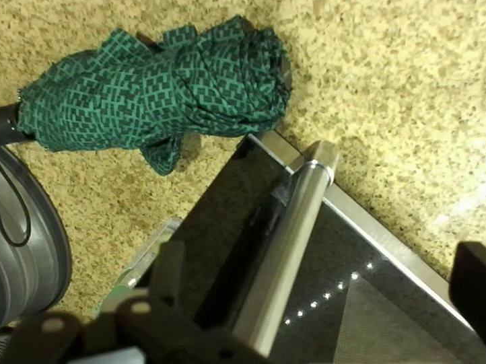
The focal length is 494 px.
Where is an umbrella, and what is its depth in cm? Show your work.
Position in the image: (159, 95)
Edges: (121, 29), (135, 149)
Span in pixels = sqrt((135 - 121)^2 + (149 - 29)^2) = 121 px
Actual span: about 8.1 cm
Depth = focal length * actual span / span in pixels = 494 * 8.1 / 121 = 33.1 cm
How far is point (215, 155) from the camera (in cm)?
39.0
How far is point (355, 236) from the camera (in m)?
0.332
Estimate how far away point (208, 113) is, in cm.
30.1
